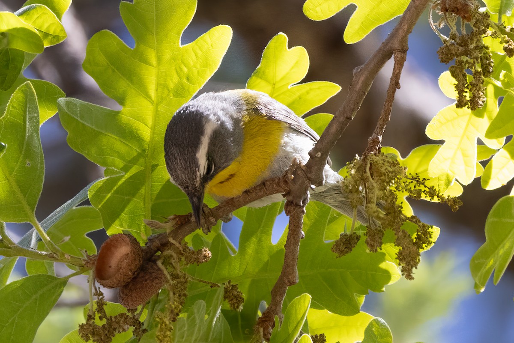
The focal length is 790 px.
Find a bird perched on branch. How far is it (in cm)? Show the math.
Pixel: (241, 149)
Endpoints: (167, 132), (363, 209)
Apparent size = sqrt((363 - 167)**2 + (209 - 132)**2) = 211 px
Real size ~ 8.5 cm
Distance = focal length * real size / apparent size = 790 * 8.5 / 211 = 31.8 cm
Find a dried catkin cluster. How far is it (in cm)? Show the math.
Pixel: (387, 207)
Endpoints: (366, 156), (413, 278)
Apparent size = sqrt((413 - 366)**2 + (278 - 156)**2) = 131 px
Real size ~ 3.9 cm
Distance = focal length * real size / apparent size = 790 * 3.9 / 131 = 23.5 cm
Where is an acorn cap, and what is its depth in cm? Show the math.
Pixel: (118, 260)
Endpoints: (103, 286), (132, 235)
Apparent size = sqrt((132 - 103)**2 + (286 - 235)**2) = 59 px
Real size ~ 1.8 cm
Distance = focal length * real size / apparent size = 790 * 1.8 / 59 = 24.1 cm
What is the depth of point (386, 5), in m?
0.277
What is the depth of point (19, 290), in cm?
24.5
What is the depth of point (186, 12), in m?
0.271
